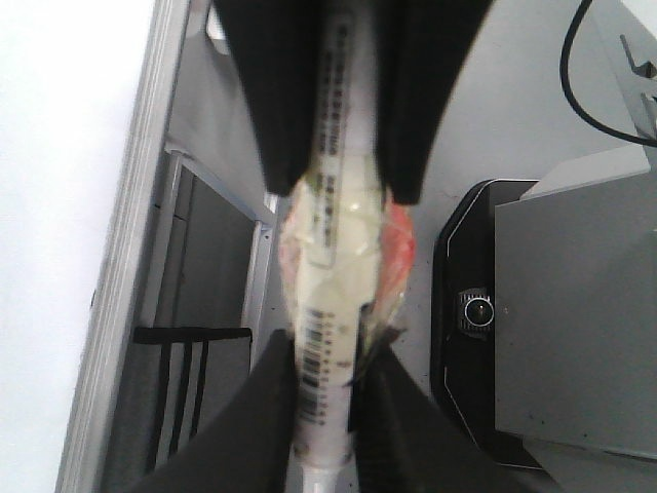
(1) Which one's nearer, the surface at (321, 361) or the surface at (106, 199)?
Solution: the surface at (321, 361)
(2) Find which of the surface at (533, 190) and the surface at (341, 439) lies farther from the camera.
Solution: the surface at (533, 190)
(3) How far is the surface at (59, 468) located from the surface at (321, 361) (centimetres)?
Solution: 21.2 centimeters
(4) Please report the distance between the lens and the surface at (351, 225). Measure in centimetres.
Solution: 8.4 centimeters
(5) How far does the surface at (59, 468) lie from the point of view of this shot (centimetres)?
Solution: 23.8 centimeters
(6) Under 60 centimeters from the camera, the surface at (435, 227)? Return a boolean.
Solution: false
